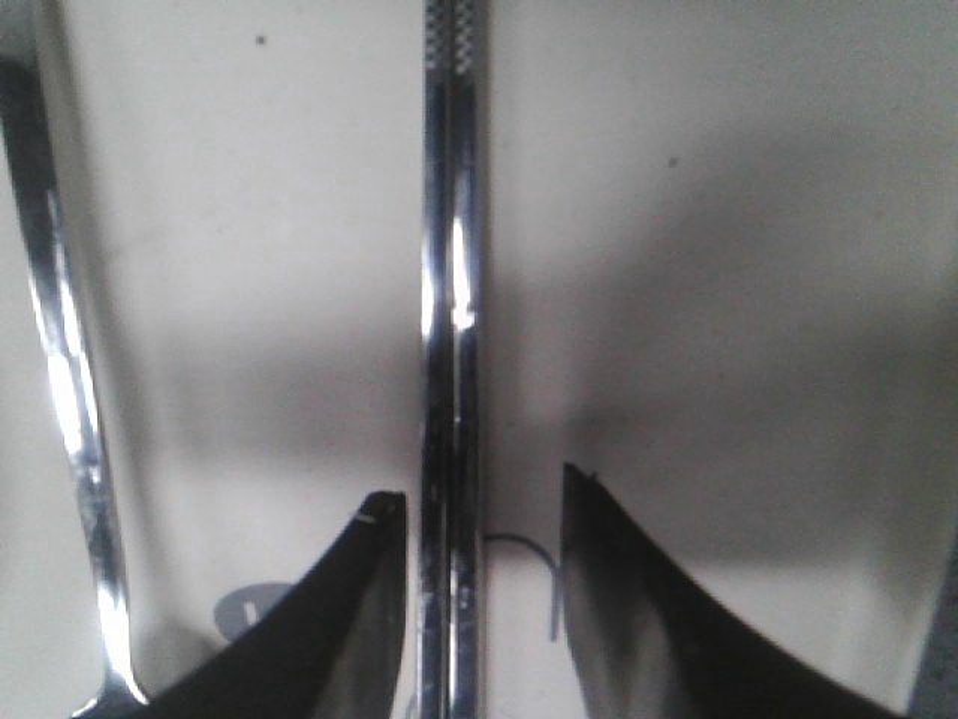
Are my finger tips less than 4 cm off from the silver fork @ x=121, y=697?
no
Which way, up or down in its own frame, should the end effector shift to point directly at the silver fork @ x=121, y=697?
down
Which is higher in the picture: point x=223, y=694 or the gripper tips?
the gripper tips
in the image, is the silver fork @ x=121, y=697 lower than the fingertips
yes
